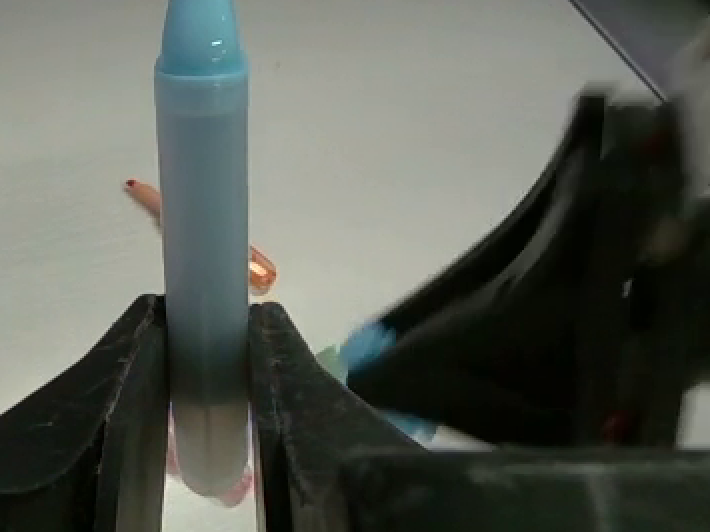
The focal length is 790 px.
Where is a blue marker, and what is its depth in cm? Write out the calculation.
Position in the image: (203, 69)
Endpoints: (162, 190), (246, 189)
Apparent size = √((246 − 162)² + (190 − 189)²) = 84 px
True size ≈ 1.3 cm
Distance from the camera = focal length × true size ÷ apparent size = 790 × 1.3 ÷ 84 = 12.2 cm
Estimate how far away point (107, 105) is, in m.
0.57
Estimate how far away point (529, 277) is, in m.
0.22
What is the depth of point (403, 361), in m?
0.26
